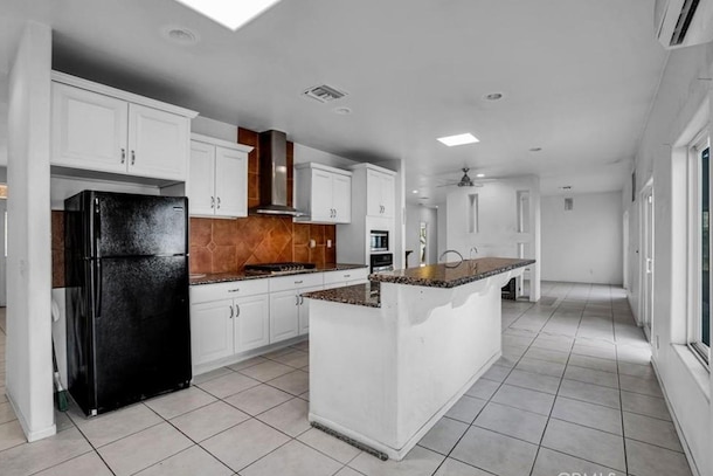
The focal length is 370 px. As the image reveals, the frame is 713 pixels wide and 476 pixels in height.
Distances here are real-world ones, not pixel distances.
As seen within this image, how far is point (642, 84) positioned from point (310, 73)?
112 inches

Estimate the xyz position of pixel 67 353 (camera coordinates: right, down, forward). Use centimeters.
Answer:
(-241, 96, 301)

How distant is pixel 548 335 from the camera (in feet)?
15.9

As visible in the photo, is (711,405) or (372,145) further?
(372,145)

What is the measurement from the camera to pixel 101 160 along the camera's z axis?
265cm

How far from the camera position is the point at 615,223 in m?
10.2

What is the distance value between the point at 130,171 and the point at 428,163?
468 cm

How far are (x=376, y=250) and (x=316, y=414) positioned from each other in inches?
130

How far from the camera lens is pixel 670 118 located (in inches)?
109

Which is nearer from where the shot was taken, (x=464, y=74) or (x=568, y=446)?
(x=568, y=446)

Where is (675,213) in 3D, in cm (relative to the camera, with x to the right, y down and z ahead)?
(225, -17, 264)

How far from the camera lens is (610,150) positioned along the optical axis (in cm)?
548

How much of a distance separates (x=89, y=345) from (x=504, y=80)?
148 inches

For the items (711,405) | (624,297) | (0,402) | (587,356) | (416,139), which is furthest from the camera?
(624,297)

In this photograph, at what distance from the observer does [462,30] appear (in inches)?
92.9

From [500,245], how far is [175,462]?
23.3 ft

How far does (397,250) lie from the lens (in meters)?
5.97

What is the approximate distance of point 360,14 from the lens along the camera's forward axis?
7.16 feet

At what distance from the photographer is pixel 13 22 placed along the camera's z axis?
2.20 meters

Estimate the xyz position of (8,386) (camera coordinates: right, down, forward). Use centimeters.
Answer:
(-281, 120, 292)

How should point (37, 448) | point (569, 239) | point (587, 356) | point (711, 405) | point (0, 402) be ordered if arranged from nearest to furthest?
point (711, 405) < point (37, 448) < point (0, 402) < point (587, 356) < point (569, 239)

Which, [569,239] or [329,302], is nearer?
[329,302]

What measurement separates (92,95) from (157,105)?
45 cm
